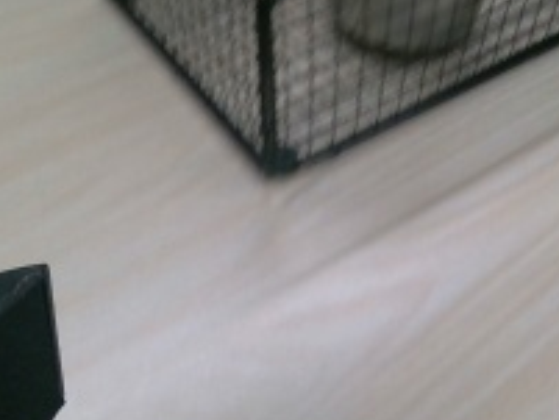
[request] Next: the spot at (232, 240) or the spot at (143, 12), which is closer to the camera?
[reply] The spot at (232, 240)
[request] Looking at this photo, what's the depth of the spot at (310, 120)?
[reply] 0.317 metres
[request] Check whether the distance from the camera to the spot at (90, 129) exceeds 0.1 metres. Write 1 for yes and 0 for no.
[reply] 1
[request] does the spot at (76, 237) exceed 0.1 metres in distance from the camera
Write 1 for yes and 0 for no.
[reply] 1
